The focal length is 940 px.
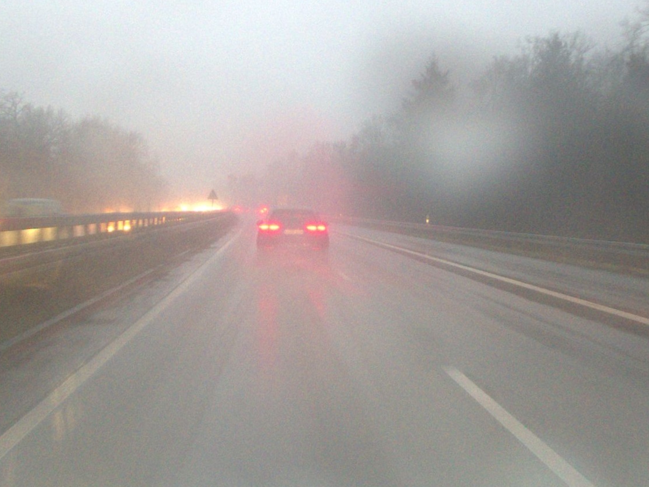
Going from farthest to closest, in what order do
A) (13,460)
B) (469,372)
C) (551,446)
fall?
(469,372), (551,446), (13,460)

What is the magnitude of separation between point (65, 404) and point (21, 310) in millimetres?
4517

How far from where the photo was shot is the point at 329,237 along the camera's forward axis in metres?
22.7

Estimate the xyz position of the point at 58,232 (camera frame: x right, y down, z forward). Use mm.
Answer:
(-4961, -192, 17405)

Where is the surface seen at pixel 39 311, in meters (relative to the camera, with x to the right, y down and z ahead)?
(-3.45, 0.79, 11.29)

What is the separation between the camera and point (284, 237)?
2266 centimetres

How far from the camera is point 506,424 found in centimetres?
697

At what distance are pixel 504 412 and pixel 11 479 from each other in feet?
12.3

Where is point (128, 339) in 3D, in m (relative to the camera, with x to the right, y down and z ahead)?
(-2.33, 1.08, 11.09)

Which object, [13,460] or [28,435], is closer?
[13,460]

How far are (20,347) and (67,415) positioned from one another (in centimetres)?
309

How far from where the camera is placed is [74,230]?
18706 millimetres

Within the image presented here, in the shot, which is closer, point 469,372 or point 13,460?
point 13,460

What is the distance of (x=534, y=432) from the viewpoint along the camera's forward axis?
260 inches

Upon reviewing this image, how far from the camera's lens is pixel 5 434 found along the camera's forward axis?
6.40m

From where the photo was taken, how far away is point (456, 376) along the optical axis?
8768 mm

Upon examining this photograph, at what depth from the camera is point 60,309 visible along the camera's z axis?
12823 millimetres

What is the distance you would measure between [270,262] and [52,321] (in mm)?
11207

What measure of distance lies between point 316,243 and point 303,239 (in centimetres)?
37

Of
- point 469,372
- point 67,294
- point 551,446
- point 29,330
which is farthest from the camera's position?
point 67,294

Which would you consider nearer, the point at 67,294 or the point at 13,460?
the point at 13,460

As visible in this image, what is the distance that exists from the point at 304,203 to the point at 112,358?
1328cm

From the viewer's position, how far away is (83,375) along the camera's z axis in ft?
28.3
